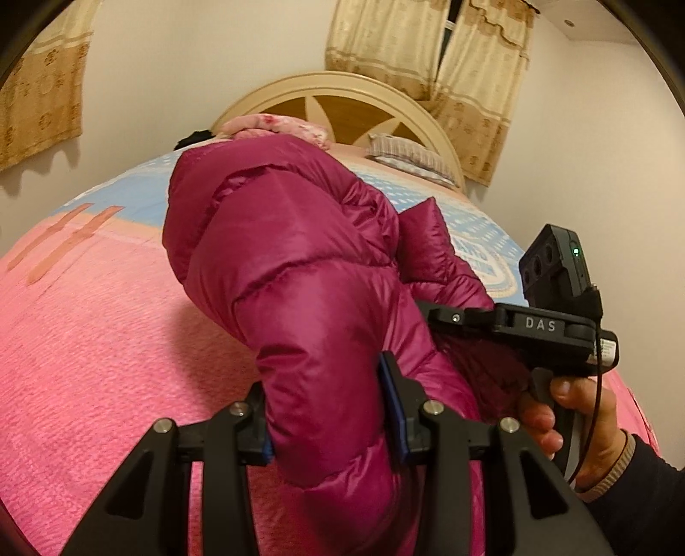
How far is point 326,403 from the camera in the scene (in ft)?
0.26

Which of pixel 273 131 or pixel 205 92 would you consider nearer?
pixel 273 131

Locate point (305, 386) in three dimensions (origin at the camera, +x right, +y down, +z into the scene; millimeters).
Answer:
(-9, 30, 77)

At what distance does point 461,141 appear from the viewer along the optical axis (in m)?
1.57

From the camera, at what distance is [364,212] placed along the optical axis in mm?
160

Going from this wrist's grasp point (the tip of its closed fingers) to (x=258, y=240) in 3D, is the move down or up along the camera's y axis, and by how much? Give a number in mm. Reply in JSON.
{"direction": "up", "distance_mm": 54}

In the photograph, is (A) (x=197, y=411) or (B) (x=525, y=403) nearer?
(B) (x=525, y=403)

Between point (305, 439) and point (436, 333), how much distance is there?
0.377 feet

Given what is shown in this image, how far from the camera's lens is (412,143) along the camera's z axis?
4.882ft

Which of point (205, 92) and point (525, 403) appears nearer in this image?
point (525, 403)

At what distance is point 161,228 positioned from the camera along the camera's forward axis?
394 millimetres

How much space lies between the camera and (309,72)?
1.32 metres

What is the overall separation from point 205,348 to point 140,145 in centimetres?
200.9

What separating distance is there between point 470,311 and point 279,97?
1918 millimetres

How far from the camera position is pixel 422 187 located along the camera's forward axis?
119.0cm

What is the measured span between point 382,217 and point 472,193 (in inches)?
84.81

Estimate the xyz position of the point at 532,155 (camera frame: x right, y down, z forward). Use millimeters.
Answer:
(1678, -1151, 1516)

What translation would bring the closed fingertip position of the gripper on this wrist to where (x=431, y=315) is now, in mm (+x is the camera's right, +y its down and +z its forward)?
(60, -19, 23)

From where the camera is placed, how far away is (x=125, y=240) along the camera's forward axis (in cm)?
34.0

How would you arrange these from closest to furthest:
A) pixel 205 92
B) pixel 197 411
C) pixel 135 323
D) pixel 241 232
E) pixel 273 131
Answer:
pixel 241 232 → pixel 197 411 → pixel 135 323 → pixel 273 131 → pixel 205 92

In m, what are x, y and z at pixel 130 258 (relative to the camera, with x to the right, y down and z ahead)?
(-0.317, -0.049, 0.313)

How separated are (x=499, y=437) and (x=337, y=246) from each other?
0.09 m

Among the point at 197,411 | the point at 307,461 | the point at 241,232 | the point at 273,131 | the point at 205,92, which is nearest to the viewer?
the point at 307,461

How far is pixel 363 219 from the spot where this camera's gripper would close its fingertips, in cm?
8.7

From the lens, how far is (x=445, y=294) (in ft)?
0.58

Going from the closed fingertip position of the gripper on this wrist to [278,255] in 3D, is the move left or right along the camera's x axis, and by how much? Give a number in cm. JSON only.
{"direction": "left", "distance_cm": 2.0}

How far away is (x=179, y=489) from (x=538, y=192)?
244.1 centimetres
